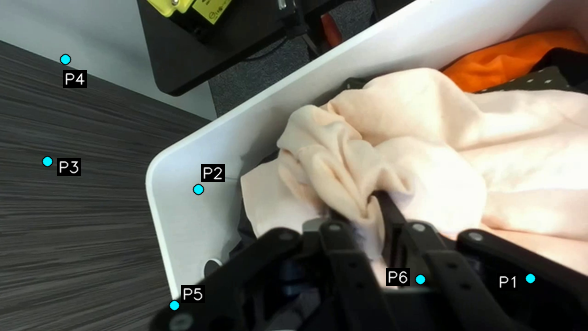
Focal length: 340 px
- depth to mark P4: 29 inches
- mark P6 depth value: 4 inches
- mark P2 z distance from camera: 13 inches
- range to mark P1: 4 inches
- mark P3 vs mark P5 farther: mark P3
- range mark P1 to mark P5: 4 inches
